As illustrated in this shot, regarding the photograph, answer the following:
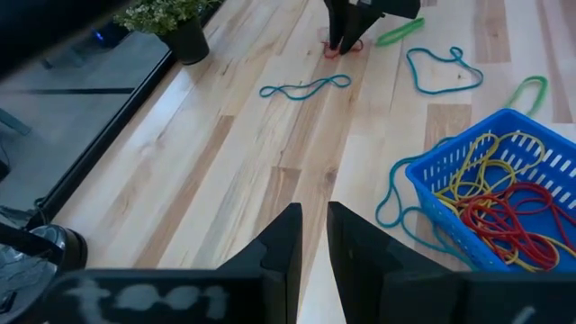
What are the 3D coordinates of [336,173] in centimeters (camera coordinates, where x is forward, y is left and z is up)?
(33.5, -5.3, -0.9)

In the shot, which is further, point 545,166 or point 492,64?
point 492,64

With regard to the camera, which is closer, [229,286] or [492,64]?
[229,286]

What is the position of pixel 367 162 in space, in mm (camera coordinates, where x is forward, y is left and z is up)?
(331, -88, 3)

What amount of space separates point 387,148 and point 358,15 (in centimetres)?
20.6

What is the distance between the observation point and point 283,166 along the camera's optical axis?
362mm

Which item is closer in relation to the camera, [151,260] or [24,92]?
[151,260]

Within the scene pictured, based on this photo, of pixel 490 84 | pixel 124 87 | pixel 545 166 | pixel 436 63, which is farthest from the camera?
pixel 124 87

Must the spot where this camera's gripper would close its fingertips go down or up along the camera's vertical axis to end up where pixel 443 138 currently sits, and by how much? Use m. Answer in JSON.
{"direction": "up", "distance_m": 0.049}

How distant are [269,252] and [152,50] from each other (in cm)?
326.8

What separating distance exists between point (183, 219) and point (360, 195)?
0.703 feet

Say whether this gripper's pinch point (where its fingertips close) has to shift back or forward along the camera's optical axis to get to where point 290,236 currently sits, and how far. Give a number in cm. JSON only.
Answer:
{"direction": "back", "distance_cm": 3.3}

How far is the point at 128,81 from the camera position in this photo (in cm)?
257.6

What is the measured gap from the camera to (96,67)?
2.963 meters

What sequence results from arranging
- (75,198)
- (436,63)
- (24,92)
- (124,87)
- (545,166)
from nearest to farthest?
(545,166) → (436,63) → (75,198) → (124,87) → (24,92)

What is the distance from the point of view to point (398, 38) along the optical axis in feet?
1.471

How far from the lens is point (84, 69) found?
3.018 metres

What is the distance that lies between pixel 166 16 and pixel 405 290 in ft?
1.709

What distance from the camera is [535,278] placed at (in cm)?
3.6

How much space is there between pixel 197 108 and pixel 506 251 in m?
0.449

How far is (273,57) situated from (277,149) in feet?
0.718

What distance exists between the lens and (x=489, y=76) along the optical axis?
354 mm

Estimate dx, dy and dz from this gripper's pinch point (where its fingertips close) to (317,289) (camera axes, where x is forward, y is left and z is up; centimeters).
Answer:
(15.6, -1.5, -9.4)

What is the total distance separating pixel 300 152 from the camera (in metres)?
0.368

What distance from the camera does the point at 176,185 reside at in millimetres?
395

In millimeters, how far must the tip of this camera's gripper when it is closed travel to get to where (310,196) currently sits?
217

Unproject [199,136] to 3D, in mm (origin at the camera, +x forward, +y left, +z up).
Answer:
(443, 138, 44)
